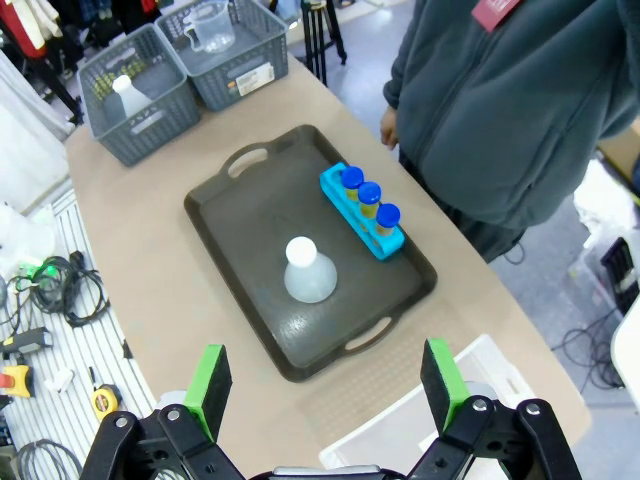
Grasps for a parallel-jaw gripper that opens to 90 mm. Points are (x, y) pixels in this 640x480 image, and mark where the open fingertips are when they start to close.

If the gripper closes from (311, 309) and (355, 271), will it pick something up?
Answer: No

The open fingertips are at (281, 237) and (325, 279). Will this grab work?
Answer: Yes

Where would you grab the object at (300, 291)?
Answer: [[278, 273], [321, 235]]

